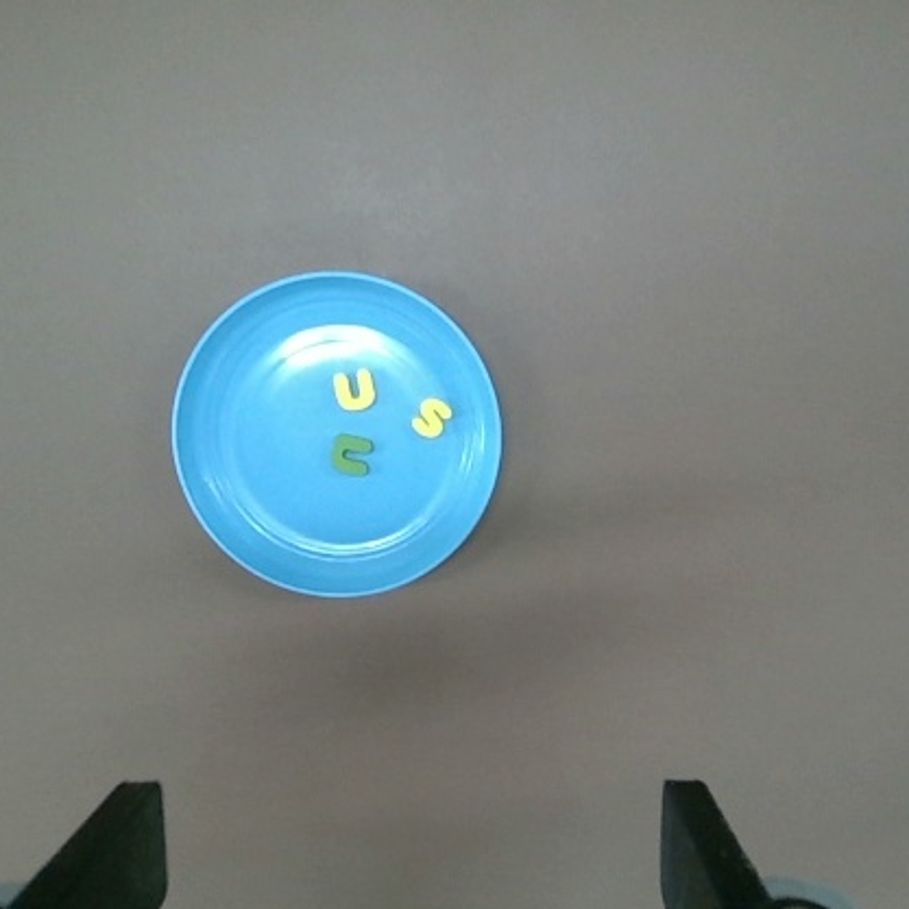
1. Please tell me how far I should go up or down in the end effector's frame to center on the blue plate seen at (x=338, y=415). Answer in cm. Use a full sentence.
In the end effector's frame, the vertical correction needed to align with the blue plate seen at (x=338, y=415) is 7.1 cm up.
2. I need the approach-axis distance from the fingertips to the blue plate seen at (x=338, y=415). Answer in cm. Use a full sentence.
Only counting the approach direction, the blue plate seen at (x=338, y=415) is forward of the fingertip plane by 36.7 cm.
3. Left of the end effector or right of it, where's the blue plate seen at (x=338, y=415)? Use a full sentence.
The lateral correction needed for the blue plate seen at (x=338, y=415) is to the left.
